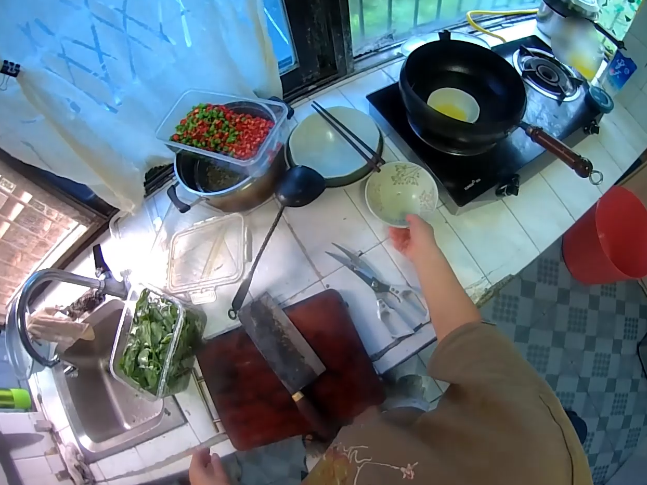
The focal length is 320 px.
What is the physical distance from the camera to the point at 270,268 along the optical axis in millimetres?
680

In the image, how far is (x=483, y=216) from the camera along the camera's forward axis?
0.632 meters

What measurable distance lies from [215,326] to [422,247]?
0.460 metres

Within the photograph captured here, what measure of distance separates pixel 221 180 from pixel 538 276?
135.4 centimetres

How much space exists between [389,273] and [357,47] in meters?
0.651

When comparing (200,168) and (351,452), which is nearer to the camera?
(351,452)

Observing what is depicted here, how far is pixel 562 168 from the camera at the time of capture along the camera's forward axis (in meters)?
0.615

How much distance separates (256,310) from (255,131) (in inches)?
14.21

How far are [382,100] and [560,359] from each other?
4.375 ft

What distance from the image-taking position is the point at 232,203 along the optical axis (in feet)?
2.234

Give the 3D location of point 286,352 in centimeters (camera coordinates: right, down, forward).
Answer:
(-7.4, 21.1, 59.3)

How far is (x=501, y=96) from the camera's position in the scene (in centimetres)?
56.1

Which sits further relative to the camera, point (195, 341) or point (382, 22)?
point (382, 22)

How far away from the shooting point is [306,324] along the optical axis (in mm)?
613

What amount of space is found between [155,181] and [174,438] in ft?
2.100

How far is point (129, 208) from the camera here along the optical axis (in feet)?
2.051

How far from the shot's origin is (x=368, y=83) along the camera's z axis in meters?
0.817

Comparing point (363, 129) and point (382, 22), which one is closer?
point (363, 129)

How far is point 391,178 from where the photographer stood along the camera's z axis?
0.657m

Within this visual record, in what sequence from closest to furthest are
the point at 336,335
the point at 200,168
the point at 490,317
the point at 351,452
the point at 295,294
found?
the point at 351,452 → the point at 336,335 → the point at 295,294 → the point at 200,168 → the point at 490,317

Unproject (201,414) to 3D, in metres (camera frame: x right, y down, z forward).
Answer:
(-0.277, 0.374, 0.596)

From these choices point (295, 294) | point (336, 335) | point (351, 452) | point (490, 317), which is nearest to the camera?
point (351, 452)

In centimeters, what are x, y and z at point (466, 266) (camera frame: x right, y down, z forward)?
(29.5, 5.1, 61.6)
